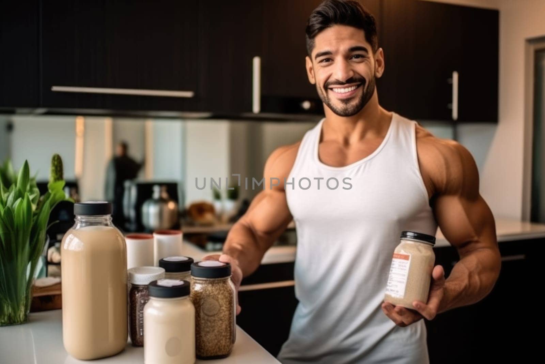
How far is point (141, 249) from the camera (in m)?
1.249
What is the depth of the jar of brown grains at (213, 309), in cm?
91.6
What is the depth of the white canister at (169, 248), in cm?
130.8
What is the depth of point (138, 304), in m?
0.973
